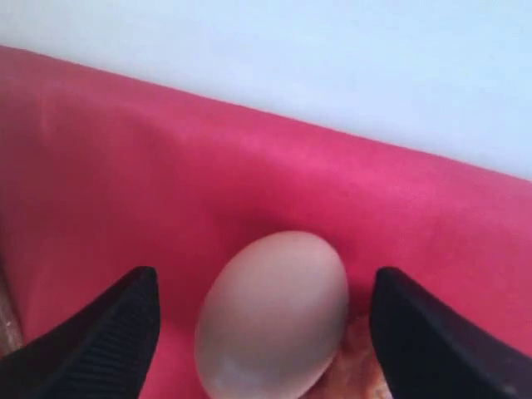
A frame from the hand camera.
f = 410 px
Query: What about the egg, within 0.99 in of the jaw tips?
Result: yes
